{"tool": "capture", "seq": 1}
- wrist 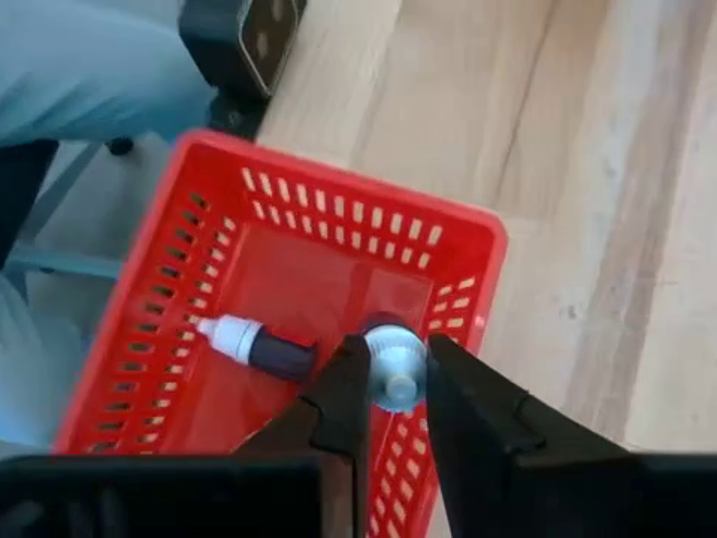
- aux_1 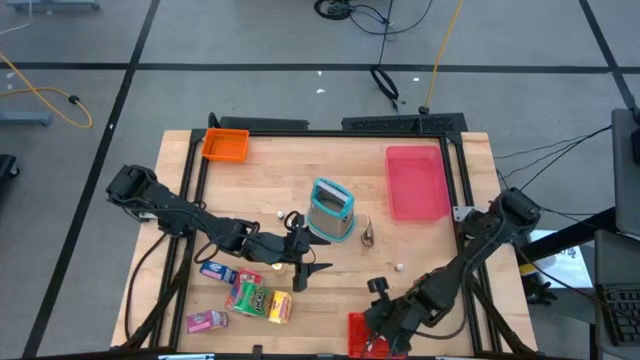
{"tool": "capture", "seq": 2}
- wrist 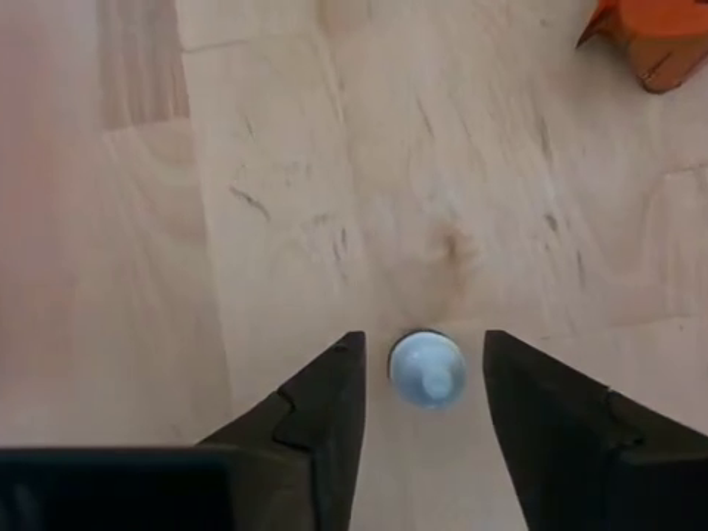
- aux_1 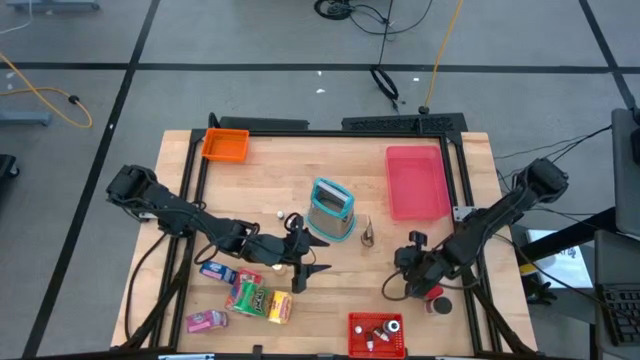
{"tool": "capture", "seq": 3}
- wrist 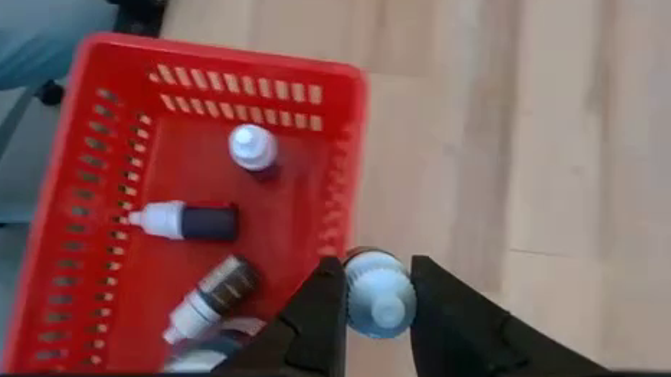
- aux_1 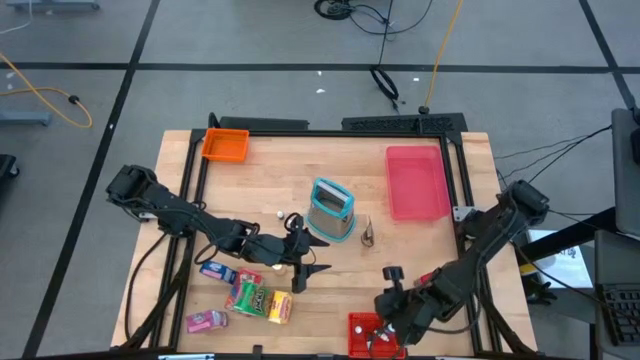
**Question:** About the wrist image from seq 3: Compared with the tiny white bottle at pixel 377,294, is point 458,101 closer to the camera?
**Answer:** nope

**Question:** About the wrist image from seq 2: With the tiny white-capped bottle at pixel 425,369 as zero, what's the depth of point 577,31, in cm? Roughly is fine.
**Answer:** About 5 cm further away.

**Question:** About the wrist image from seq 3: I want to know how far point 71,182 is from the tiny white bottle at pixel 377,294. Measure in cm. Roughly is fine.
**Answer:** They're about 14 cm apart.

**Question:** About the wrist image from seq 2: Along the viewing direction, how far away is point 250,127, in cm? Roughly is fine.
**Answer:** The depth is 15 cm.

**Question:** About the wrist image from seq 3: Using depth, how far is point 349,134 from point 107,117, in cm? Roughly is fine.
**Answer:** Somewhere around 10 cm.

